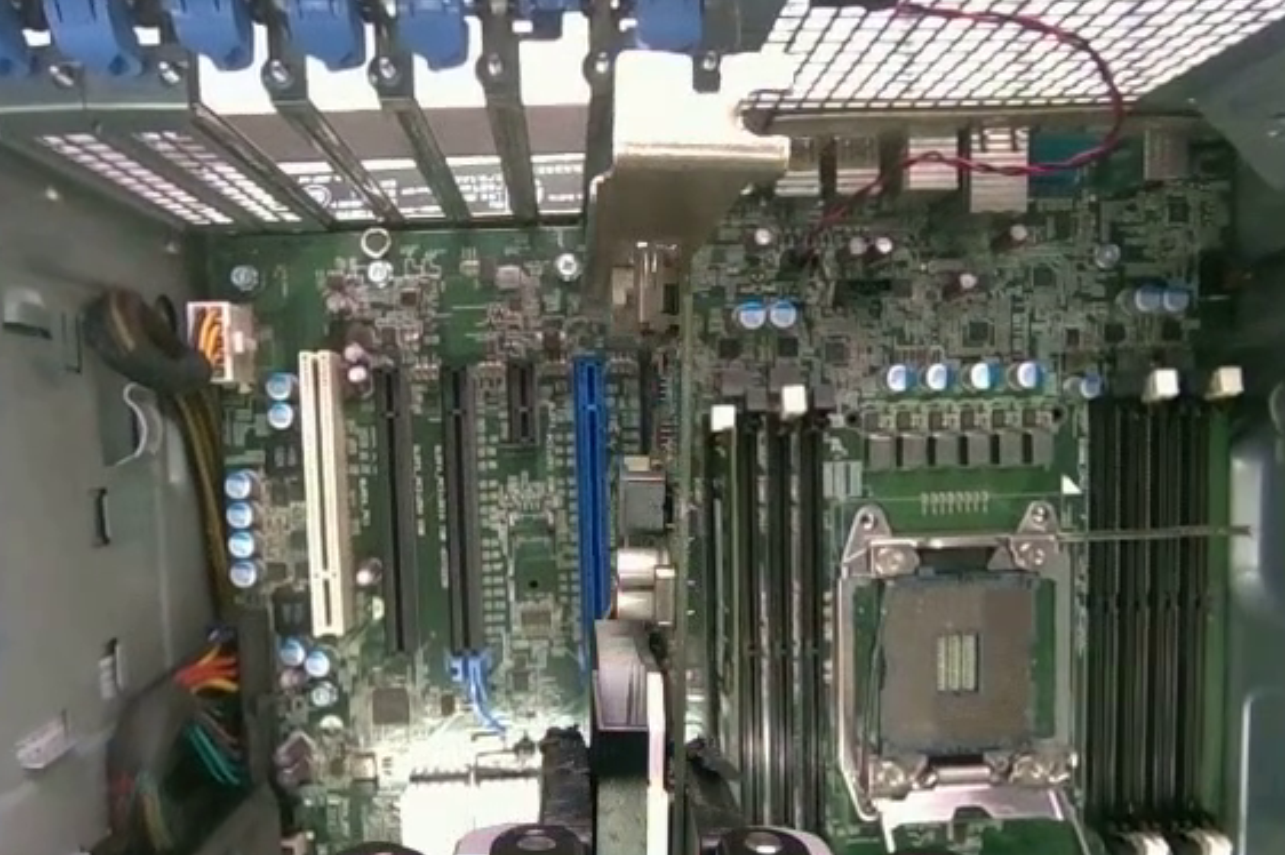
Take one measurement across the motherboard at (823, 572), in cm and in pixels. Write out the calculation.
Physical size ≈ 31.4 cm
Opposite edges: (245, 601), (1223, 552)
Size in the image = √((1223 - 245)² + (601 - 552)²) = 979 px
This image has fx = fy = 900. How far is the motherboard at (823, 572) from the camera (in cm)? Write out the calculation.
Distance = focal length · physical size / size in the image = 900 · 31.4 / 979 = 28.9 cm
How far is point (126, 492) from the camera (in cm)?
23.6
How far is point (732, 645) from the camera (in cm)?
28.7
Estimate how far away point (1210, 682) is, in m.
0.290
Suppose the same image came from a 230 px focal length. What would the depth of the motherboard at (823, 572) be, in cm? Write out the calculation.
Distance = focal length · physical size / size in the image = 230 · 31.4 / 979 = 7.4 cm
